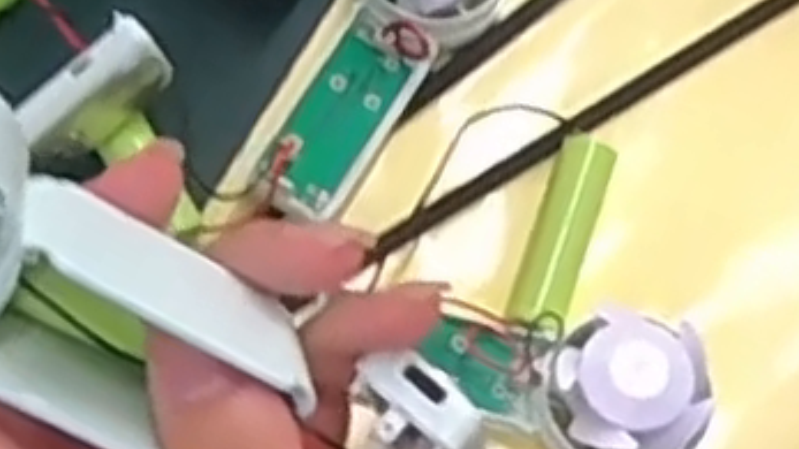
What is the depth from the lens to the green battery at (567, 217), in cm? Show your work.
Edges: (592, 137), (532, 322)
True size across the view ≈ 4.8 cm
Size in the image = √((592 − 532)² + (322 − 137)²) = 194 px
Focal length ≈ 1390 px
Distance from the camera = focal length × true size ÷ size in the image = 1390 × 4.8 ÷ 194 = 34.4 cm
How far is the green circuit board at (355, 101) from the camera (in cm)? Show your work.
Edges: (402, 21), (285, 215)
True size across the view ≈ 5.6 cm
Size in the image = √((402 − 285)² + (215 − 21)²) = 227 px
Distance from the camera = focal length × true size ÷ size in the image = 1390 × 5.6 ÷ 227 = 34.3 cm
